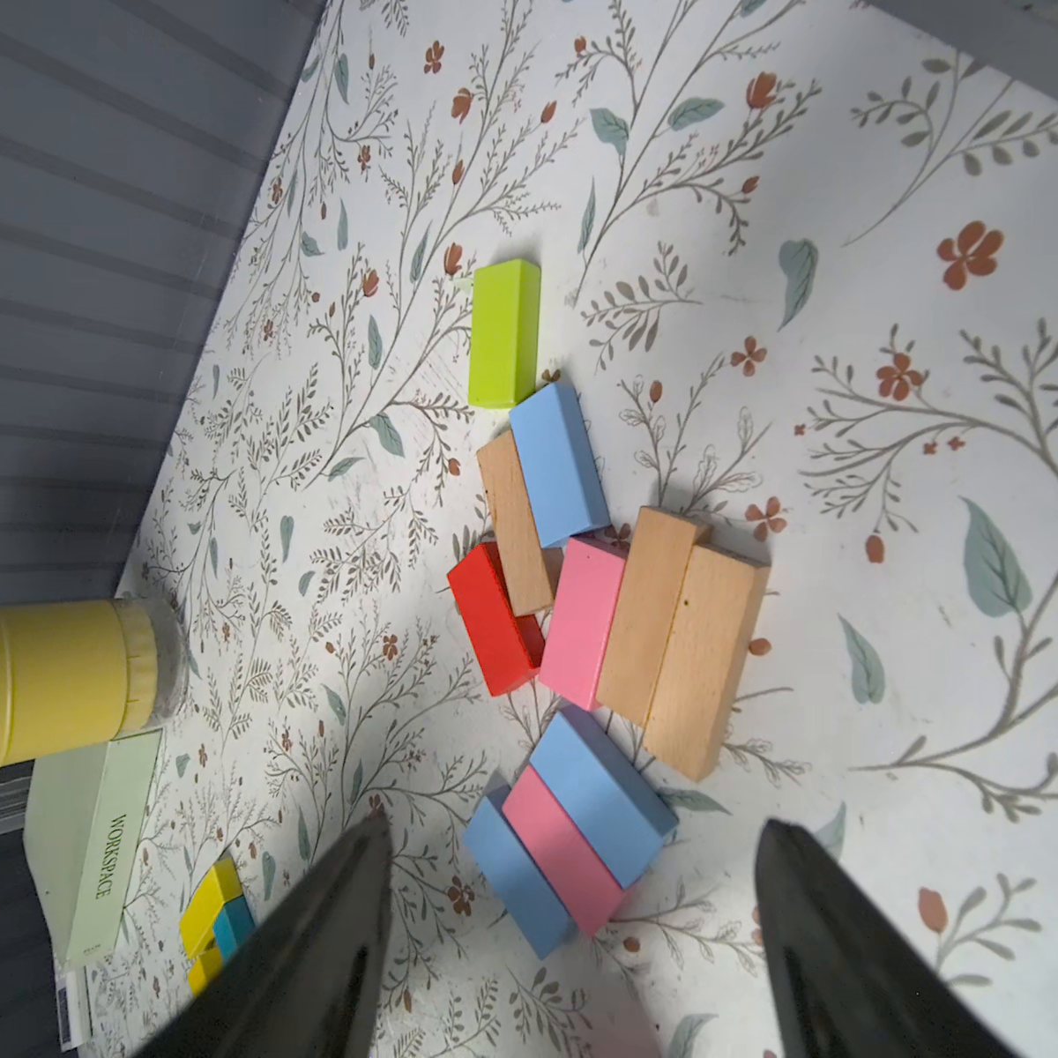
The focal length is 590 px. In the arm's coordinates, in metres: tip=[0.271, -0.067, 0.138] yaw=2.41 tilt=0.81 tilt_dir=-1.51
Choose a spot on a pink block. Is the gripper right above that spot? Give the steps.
Pink block: pixel (585, 887)
Where the gripper would land: (817, 704)
Gap right in the picture ~ -0.088 m
Gap up in the picture ~ -0.077 m
Picture right, in the arm's axes = (cos(yaw), sin(yaw)) = (cos(2.41), sin(2.41)) = (-0.744, 0.668)
Picture up, in the arm's axes = (-sin(yaw), cos(yaw)) = (-0.668, -0.744)
Move = gap right * picture right + gap up * picture up = -0.088 * (-0.744, 0.668) + (-0.077) * (-0.668, -0.744) = (0.117, -0.001) m
Goal = tip + move = (0.271, -0.067) + (0.117, -0.001) = (0.388, -0.068) m
Length of the move = sqrt(0.117**2 + (-0.001)**2) = 0.117 m
Lined up (within 0.02 m)? 0.117 >= 0.02, so no
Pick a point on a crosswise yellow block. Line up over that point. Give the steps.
Crosswise yellow block: pixel (503, 284)
Where the gripper would land: (817, 704)
Gap right in the picture ~ -0.126 m
Gap up in the picture ~ 0.160 m
Picture right, in the arm's axes = (cos(yaw), sin(yaw)) = (cos(2.41), sin(2.41)) = (-0.744, 0.668)
Picture up, in the arm's axes = (-sin(yaw), cos(yaw)) = (-0.668, -0.744)
Move = gap right * picture right + gap up * picture up = -0.126 * (-0.744, 0.668) + 0.160 * (-0.668, -0.744) = (-0.013, -0.203) m
Goal = tip + move = (0.271, -0.067) + (-0.013, -0.203) = (0.258, -0.270) m
Length of the move = sqrt((-0.013)**2 + (-0.203)**2) = 0.203 m
Already lined up (within 0.02 m)? 0.203 >= 0.02, so no
